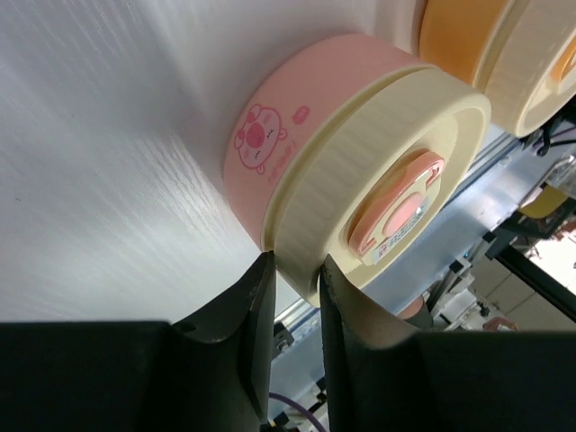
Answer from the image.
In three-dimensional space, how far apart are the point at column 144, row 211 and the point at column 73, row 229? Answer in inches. 1.1
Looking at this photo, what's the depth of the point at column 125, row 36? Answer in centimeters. 10.2
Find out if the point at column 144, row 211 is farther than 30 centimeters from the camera no
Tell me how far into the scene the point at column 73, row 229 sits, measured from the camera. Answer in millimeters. 135
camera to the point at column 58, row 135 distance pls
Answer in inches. 4.3
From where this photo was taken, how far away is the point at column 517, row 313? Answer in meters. 3.306
